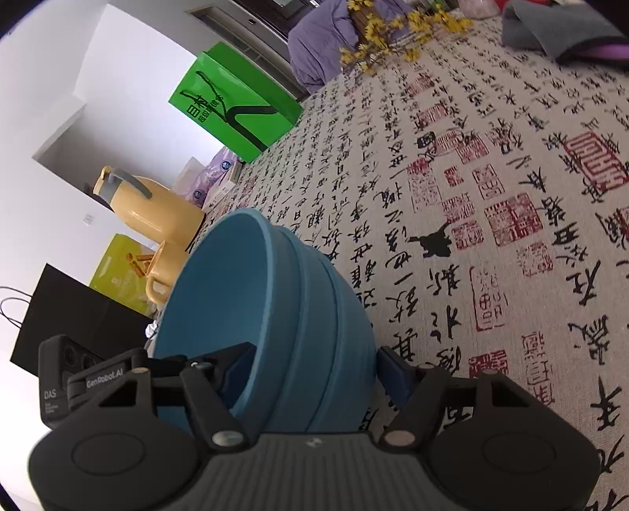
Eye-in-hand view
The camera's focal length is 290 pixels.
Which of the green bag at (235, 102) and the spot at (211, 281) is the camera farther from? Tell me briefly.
The green bag at (235, 102) is farther.
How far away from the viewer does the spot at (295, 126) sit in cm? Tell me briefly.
Approximately 56.3 centimetres.
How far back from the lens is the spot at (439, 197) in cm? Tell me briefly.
That's 20.6 centimetres.
